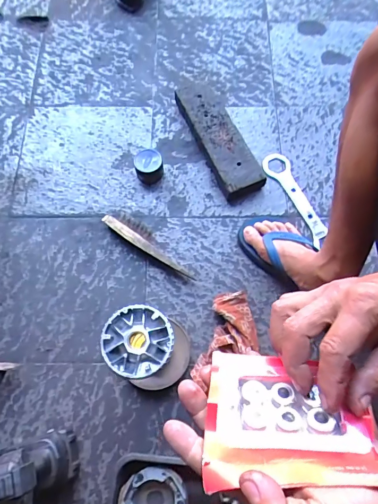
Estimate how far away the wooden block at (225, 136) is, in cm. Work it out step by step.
Edges: (191, 83), (248, 194)
True size across the line of sight ≈ 28.2 cm
Apparent size = sqrt((248 - 191)^2 + (194 - 83)^2) = 125 px
Focal length ≈ 360 px
Depth = focal length * true size / apparent size = 360 * 28.2 / 125 = 81.2 cm
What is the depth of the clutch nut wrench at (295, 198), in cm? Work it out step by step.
Edges: (268, 155), (324, 238)
True size across the line of sight ≈ 21.8 cm
Apparent size = sqrt((324 - 268)^2 + (238 - 155)^2) = 100 px
Depth = focal length * true size / apparent size = 360 * 21.8 / 100 = 78.5 cm
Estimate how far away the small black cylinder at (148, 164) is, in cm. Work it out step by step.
Edges: (148, 148), (148, 185)
True size across the line of sight ≈ 8.1 cm
Apparent size = 185 - 148 = 37 px
Depth = focal length * true size / apparent size = 360 * 8.1 / 37 = 78.8 cm
